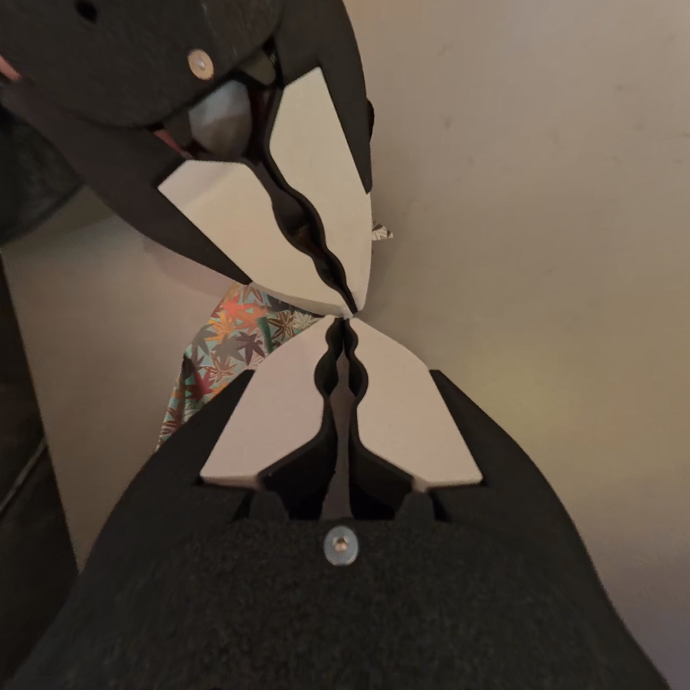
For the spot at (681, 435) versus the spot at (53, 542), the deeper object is the spot at (53, 542).
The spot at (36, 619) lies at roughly 16 cm from the camera.
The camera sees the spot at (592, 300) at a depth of 15 cm.
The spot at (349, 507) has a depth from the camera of 15 cm.
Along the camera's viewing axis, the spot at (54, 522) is 17 cm out.
